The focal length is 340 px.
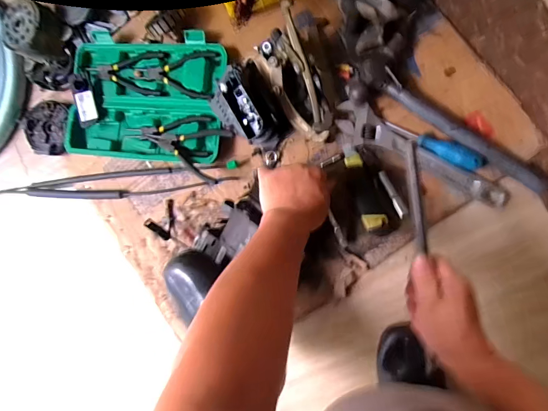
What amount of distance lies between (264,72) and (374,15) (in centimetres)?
18.8

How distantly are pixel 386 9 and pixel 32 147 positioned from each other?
2.272 feet

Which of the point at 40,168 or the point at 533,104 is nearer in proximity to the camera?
the point at 533,104

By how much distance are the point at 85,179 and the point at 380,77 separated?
577mm

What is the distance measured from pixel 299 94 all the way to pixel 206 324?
454 mm

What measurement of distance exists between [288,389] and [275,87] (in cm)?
51.1

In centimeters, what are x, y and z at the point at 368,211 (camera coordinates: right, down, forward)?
(15.4, 1.0, 54.9)

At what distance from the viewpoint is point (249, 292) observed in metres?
0.275

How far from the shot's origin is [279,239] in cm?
34.1

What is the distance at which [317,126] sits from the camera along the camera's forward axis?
1.815ft

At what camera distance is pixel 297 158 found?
590mm

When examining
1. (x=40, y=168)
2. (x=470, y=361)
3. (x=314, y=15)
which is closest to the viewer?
(x=470, y=361)

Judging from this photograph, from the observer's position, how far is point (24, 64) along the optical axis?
2.260 ft

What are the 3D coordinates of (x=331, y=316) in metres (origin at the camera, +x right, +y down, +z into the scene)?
(0.098, 0.191, 0.579)

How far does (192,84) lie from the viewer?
60.3 centimetres

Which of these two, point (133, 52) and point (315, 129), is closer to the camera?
point (315, 129)

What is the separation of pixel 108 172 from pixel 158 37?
0.271 meters

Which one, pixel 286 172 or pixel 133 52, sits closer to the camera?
pixel 286 172

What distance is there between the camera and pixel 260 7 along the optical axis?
0.568 metres

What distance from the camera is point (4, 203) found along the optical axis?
0.615m

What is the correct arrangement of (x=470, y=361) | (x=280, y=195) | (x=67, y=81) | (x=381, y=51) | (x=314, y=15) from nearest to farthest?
(x=470, y=361), (x=280, y=195), (x=381, y=51), (x=314, y=15), (x=67, y=81)

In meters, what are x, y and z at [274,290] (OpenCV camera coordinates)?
(0.001, 0.076, 0.301)

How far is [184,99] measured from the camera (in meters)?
0.611
